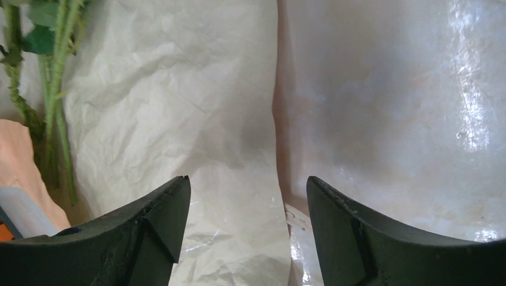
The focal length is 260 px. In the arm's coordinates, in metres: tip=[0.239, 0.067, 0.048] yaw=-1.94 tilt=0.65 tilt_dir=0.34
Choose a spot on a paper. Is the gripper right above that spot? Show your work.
Paper: at (171, 77)
Spot straight below the gripper: (269, 157)
Offset right in the picture ≈ -0.076 m
Offset up in the picture ≈ 0.050 m
Picture right, in the arm's axes = (cos(yaw), sin(yaw)) = (cos(-1.94), sin(-1.94)) = (-0.361, -0.933)
Picture up, in the arm's axes = (-sin(yaw), cos(yaw)) = (0.933, -0.361)
Move = offset right * picture right + offset up * picture up = -0.076 * (-0.361, -0.933) + 0.050 * (0.933, -0.361) = (0.074, 0.053) m
Target = tip + move = (0.239, 0.067) + (0.074, 0.053) = (0.313, 0.120) m
Distance to move = sqrt(0.074^2 + 0.053^2) = 0.091 m
Lined up (within 0.02 m)? 0.091 >= 0.02, so no
